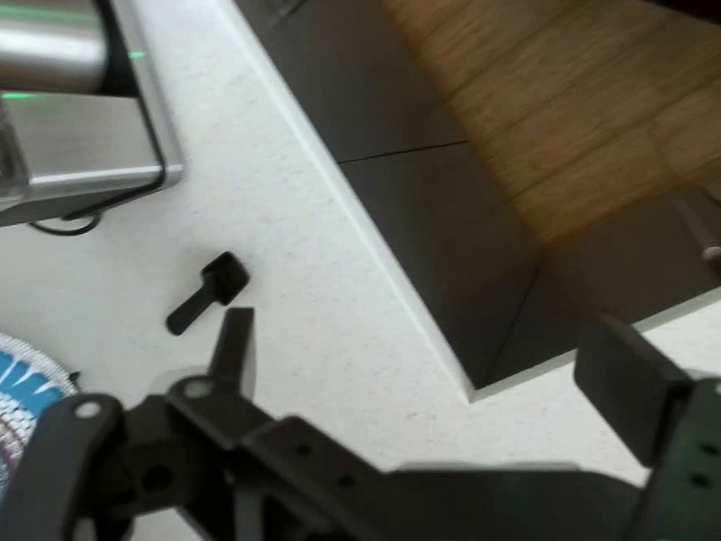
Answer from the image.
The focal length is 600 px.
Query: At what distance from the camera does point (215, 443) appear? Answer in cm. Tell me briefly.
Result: It's 10.0 centimetres away.
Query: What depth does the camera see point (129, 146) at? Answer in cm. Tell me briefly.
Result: Around 55.3 centimetres.
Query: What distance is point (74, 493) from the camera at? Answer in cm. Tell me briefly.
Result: 8.6 centimetres.
